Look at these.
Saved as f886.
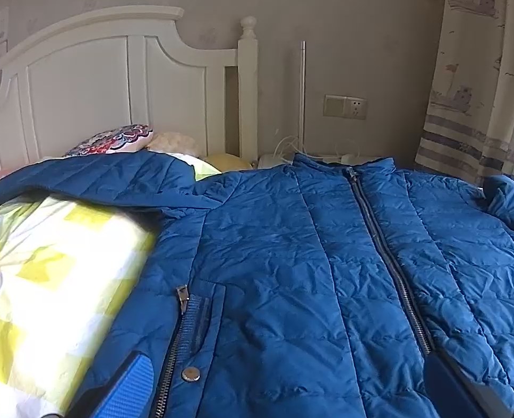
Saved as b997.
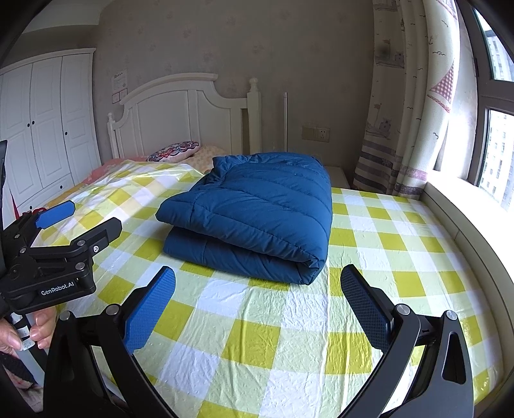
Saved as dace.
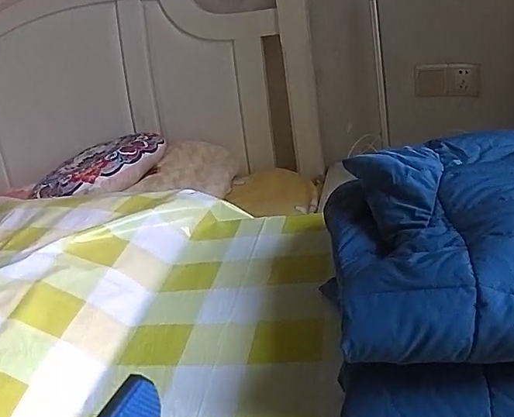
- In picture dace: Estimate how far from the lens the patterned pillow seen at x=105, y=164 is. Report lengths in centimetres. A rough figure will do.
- 103 centimetres
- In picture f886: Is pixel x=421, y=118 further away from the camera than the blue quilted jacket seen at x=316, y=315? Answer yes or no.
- yes
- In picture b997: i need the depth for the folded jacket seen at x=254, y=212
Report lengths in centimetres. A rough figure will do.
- 24 centimetres
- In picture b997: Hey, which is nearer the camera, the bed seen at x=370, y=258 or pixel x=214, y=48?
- the bed seen at x=370, y=258
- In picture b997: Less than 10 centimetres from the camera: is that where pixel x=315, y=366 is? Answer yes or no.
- no
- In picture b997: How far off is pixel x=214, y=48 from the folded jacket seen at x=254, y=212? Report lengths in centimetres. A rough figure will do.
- 131 centimetres
